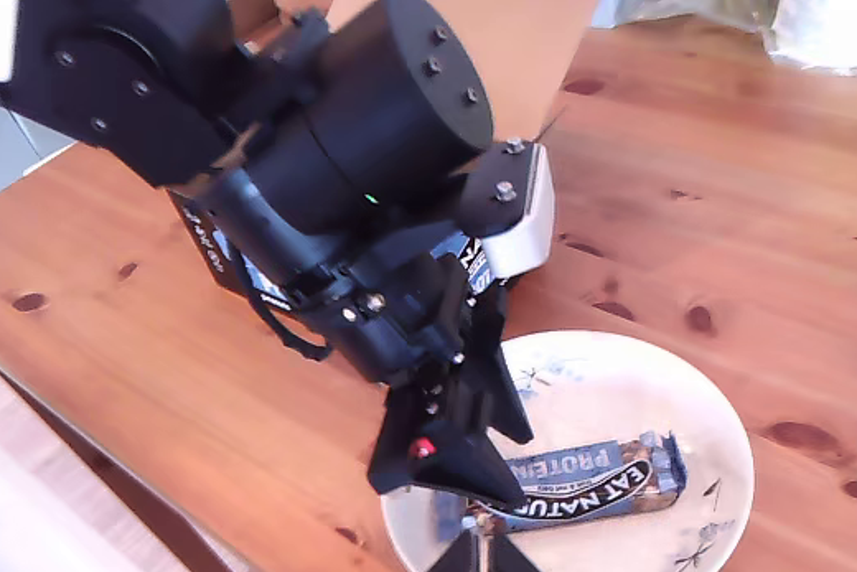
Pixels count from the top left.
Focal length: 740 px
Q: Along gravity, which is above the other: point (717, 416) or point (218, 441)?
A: Point (717, 416) is higher.
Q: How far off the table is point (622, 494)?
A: Its height is 27 mm.
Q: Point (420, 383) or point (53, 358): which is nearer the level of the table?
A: It's point (53, 358).
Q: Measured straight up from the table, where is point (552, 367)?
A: It's 22 mm up.
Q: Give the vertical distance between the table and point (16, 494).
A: It's 19 mm up.
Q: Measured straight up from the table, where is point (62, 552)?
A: It's 18 mm up.
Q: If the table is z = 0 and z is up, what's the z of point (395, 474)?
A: It's 126 mm up.
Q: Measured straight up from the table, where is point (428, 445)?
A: Its height is 130 mm.
